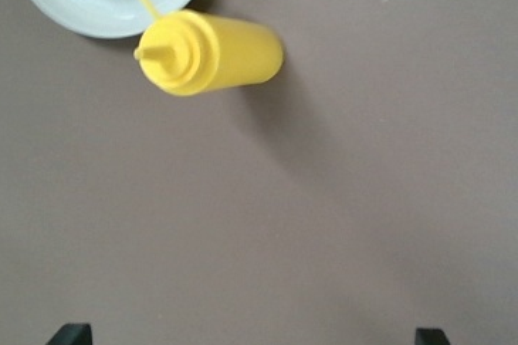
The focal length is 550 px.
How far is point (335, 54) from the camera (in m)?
0.426
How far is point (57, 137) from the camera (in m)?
0.500
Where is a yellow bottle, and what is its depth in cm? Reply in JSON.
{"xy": [192, 53], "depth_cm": 30.2}
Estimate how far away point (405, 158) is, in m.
0.424
